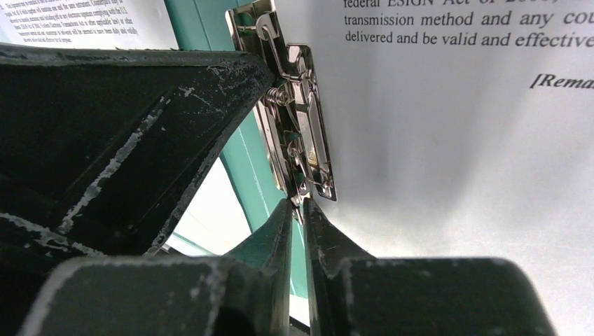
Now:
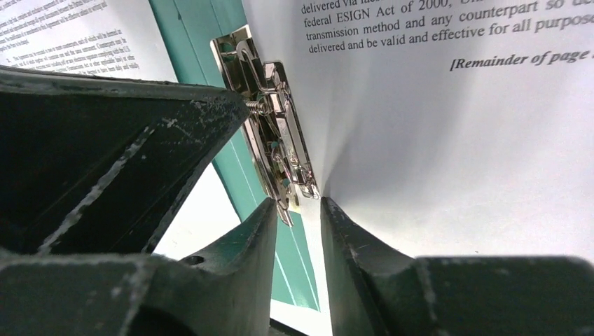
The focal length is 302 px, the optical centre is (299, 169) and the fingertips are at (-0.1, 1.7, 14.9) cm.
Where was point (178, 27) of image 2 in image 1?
out of view
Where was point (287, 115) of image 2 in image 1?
[309, 108]
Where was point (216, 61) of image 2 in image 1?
[231, 35]
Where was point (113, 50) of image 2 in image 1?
[109, 10]
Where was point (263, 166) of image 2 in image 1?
[277, 160]
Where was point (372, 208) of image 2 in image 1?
[392, 222]
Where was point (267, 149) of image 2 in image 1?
[283, 141]
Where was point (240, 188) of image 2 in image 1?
[248, 183]
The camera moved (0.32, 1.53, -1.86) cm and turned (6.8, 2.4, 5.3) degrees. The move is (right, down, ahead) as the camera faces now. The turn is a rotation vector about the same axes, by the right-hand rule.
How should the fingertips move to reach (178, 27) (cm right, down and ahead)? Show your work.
Match in image 1: out of view, so can't triangulate
Estimated depth ~ 13.8 cm
Right of the camera = (x - centre x) * depth / focal length = (178 - 299) * 13.8 / 302 = -5.5 cm
Down from the camera = (y - centre y) * depth / focal length = (27 - 169) * 13.8 / 302 = -6.5 cm
From the fingertips = (right, down, depth) - fingertips = (-5.5, -6.5, 13.8) - (-0.1, 1.7, 14.9) = (-5.4, -8.2, -1.1) cm
Between the fingers? no
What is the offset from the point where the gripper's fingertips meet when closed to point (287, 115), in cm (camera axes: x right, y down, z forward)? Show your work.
Match in image 1: (309, 108)
Lens distortion: small
Without the rotation = (309, 108) rotated by (-6.8, -2.4, -5.3) degrees = (292, 144)
Parallax in y = 144 - 115 = 29 px
Pixels from centre = 144 - 169 = -25 px
Depth = (focal length * move down - pixels from centre * move ahead) / parallax = (302 * 1.53 - (-25) * (-1.86)) / 29 = (462.06 - 46.5) / 29 = 415.56 / 29 = 14.3 cm
Right of the camera = (x - centre x) * depth / focal length = (287 - 299) * 14.3 / 302 = -0.6 cm
Down from the camera = (y - centre y) * depth / focal length = (115 - 169) * 14.3 / 302 = -2.6 cm
From the fingertips = (right, down, depth) - fingertips = (-0.6, -2.6, 14.3) - (-0.1, 1.7, 14.9) = (-0.5, -4.3, -0.6) cm
Between the fingers? no
